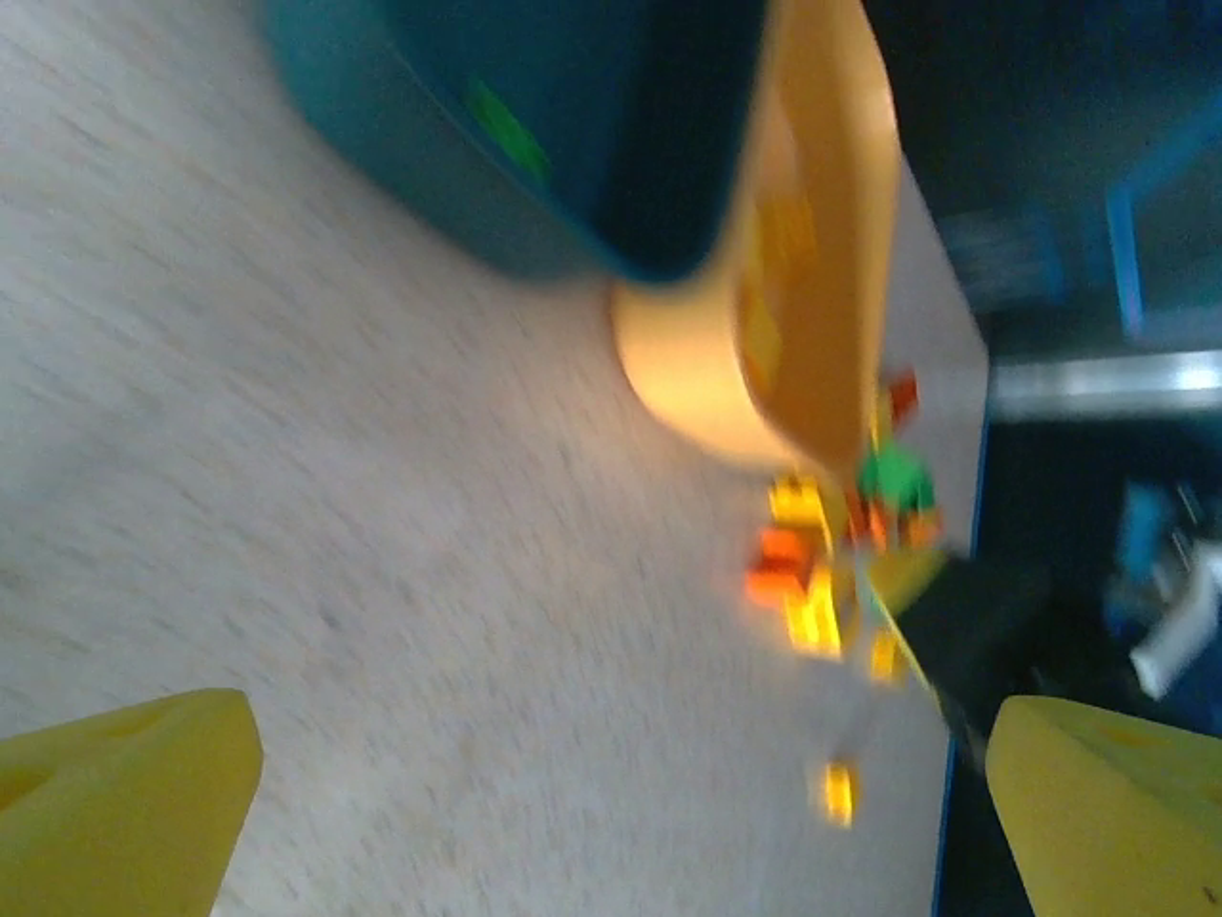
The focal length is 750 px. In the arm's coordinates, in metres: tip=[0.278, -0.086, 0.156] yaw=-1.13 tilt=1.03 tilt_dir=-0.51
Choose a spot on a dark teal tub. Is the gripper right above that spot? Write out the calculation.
Dark teal tub: at (442, 172)
Spot straight below the gripper: (147, 610)
Gap right in the image ≈ 0.053 m
Gap up in the image ≈ 0.118 m
Image right, in the arm's axes = (cos(yaw), sin(yaw)) = (cos(-1.13), sin(-1.13)) = (0.427, -0.904)
Image up, in the arm's axes = (-sin(yaw), cos(yaw)) = (0.904, 0.427)
Move = gap right · image right + gap up · image up = 0.053 · (0.427, -0.904) + 0.118 · (0.904, 0.427) = (0.129, 0.002) m
Target = tip + move = (0.278, -0.086) + (0.129, 0.002) = (0.407, -0.084) m
Length of the move = √(0.129² + 0.002²) = 0.129 m
Lined up (within 0.02 m)? 0.129 ≥ 0.02, so no
